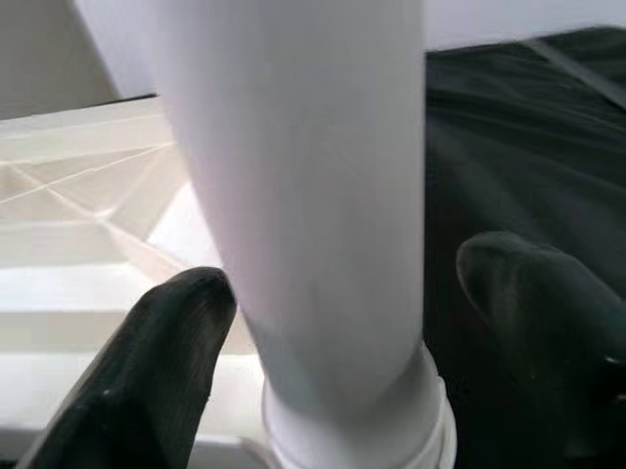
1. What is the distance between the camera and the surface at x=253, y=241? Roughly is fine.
59 mm
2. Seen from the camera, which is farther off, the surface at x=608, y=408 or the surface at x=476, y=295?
The surface at x=476, y=295
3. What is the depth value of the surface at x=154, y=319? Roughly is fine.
69 mm
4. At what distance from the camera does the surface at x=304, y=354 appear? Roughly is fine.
67 mm
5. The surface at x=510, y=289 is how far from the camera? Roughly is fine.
77 mm
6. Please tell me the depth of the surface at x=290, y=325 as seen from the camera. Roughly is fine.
65 mm
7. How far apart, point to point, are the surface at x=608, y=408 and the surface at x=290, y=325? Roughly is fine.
49 mm
